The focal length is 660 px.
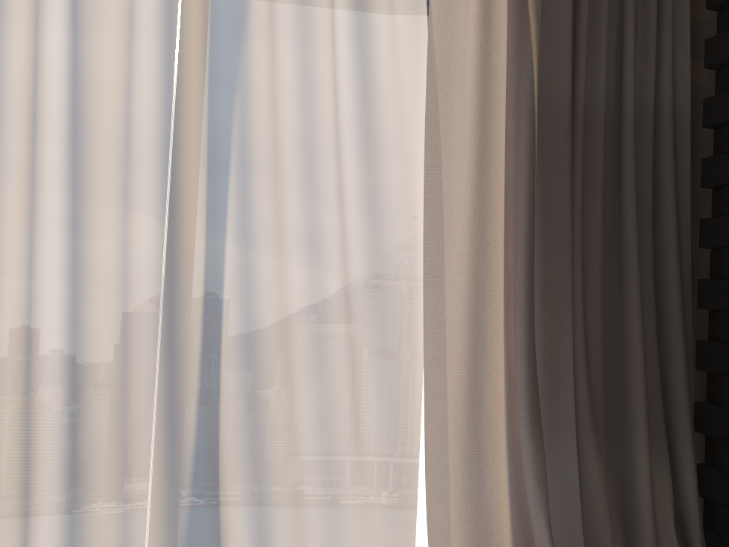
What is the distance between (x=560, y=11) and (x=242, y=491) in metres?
1.65

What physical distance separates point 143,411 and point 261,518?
39 centimetres

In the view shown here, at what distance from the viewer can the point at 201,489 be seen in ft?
5.19

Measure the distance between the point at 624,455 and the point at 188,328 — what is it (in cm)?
132

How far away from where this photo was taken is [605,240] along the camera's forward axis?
2.09 metres

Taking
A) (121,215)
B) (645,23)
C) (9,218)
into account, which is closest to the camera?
(9,218)

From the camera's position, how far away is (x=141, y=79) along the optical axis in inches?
64.4

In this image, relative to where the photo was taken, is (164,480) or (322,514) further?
(322,514)

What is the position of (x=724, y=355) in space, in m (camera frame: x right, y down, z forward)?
(1.12, 0.25, 1.94)

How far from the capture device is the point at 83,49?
152cm

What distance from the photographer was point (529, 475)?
1.78 m

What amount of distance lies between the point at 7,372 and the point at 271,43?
96 centimetres

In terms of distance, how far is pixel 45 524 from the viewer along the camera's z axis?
1561mm

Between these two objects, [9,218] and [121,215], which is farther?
[121,215]

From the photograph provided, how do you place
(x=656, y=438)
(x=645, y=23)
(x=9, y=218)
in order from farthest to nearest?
(x=645, y=23) > (x=656, y=438) > (x=9, y=218)

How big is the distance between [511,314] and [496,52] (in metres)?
0.76

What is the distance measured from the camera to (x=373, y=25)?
1785 millimetres

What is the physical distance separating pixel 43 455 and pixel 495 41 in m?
1.56

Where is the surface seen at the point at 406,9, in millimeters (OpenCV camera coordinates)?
(121, -749, 1861)

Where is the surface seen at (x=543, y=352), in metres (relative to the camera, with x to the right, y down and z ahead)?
(0.53, 0.24, 1.91)

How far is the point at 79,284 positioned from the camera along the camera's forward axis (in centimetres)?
152

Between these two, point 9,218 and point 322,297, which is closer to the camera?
point 9,218

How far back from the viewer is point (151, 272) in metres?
1.64
